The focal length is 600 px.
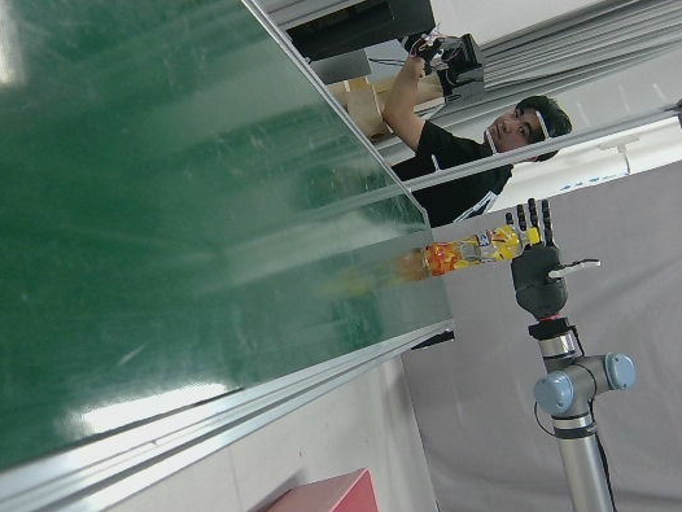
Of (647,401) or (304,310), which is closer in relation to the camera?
(304,310)

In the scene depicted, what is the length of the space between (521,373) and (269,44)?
1.43 metres

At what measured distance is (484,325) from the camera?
5.590ft

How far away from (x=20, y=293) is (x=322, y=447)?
83.7 centimetres

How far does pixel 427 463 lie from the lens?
1724 millimetres

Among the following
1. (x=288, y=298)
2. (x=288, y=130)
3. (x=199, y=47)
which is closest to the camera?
(x=199, y=47)

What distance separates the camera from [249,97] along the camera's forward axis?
0.37 metres

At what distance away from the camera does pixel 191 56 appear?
29.3 cm

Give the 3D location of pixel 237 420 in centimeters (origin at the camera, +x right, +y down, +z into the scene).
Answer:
(-4.3, 6.9, 25.0)

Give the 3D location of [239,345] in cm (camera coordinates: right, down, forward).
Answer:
(-4.6, 4.0, 26.7)

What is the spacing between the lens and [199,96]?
0.951 ft

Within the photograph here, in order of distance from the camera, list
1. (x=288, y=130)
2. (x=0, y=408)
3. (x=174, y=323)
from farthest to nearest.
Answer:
1. (x=288, y=130)
2. (x=174, y=323)
3. (x=0, y=408)

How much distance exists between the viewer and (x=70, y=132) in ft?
0.60

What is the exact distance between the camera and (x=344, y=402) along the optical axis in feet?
3.62

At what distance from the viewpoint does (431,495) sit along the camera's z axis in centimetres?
167.2

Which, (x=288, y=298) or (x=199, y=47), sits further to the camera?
(x=288, y=298)

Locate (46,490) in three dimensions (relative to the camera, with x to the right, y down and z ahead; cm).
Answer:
(-7.4, 5.9, 14.7)

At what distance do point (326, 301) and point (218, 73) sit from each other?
0.18 meters

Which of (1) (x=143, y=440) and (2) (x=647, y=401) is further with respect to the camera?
(2) (x=647, y=401)

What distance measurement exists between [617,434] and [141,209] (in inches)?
66.31

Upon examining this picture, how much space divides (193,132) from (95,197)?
0.310 ft

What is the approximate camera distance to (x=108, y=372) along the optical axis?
176 millimetres

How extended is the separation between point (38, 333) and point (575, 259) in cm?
168.7
